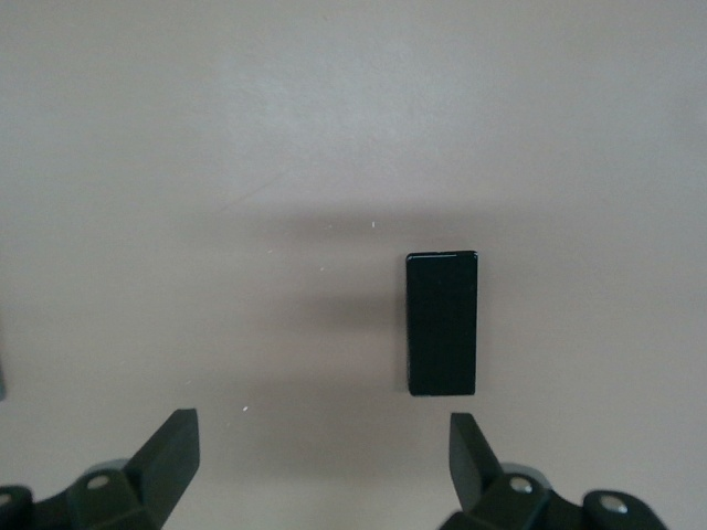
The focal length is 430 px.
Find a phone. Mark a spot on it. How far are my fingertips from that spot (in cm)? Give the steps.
Where the fingertips would meet: at (328, 422), depth ≈ 16.4 cm
Phone: at (442, 322), depth ≈ 44.6 cm
Forward = object depth - fingertip depth = 44.6 - 16.4 = 28.2 cm
Right of the fingertips ≈ 10.0 cm
Down from the fingertips ≈ -0.1 cm
Straight-line distance = √(forward² + right² + down²) = √(28.2² + 10.0² + (-0.1)²) = 29.9 cm
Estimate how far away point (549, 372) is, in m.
0.466
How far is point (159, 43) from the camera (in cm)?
39.2
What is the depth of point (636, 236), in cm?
43.1
